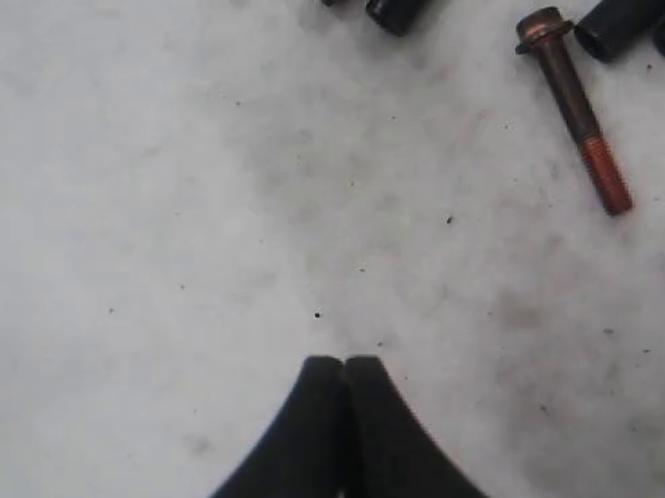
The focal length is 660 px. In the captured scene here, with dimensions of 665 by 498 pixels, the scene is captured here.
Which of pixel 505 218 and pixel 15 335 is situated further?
pixel 15 335

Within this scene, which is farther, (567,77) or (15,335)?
(15,335)

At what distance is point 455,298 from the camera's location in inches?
9.64

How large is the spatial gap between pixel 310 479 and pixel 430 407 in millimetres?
177

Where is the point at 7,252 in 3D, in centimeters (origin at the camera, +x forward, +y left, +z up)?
(29.6, 14.3, -0.1)

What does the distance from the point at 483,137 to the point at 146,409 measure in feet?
0.574

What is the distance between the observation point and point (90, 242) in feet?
0.934

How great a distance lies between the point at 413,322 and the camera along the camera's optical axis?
0.249 m

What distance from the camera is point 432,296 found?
24.7 centimetres

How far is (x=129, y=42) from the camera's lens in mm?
279

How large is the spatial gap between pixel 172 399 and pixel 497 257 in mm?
143

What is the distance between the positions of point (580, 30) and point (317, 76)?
9.8 centimetres

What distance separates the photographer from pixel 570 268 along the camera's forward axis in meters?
0.234

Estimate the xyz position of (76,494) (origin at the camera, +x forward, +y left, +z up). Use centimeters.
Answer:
(28.7, 10.8, -10.3)

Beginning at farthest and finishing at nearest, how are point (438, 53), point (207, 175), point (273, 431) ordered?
point (207, 175) → point (438, 53) → point (273, 431)

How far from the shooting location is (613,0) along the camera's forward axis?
21.5cm

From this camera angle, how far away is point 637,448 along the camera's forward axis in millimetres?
229

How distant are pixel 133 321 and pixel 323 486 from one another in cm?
21.8

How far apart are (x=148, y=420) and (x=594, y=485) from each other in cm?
17.3

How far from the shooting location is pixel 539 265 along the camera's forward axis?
23.7cm

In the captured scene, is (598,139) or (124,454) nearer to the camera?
(598,139)

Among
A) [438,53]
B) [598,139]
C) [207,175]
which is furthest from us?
[207,175]

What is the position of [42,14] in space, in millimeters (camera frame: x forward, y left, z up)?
(290, 127, 103)
